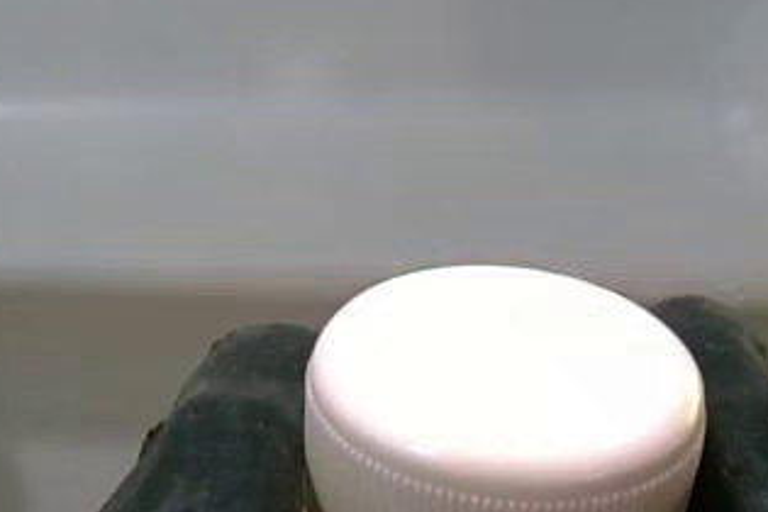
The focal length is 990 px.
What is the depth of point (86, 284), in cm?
19.5
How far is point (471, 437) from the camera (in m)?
0.063
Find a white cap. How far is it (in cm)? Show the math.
Location: (503, 415)
Edges: (309, 461), (691, 479)
Apparent size = √((691 - 309)² + (479 - 461)²) = 382 px
Real size ≈ 2.6 cm
Distance from the camera = focal length × real size / apparent size = 990 × 2.6 / 382 = 6.7 cm
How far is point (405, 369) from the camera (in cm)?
7.0
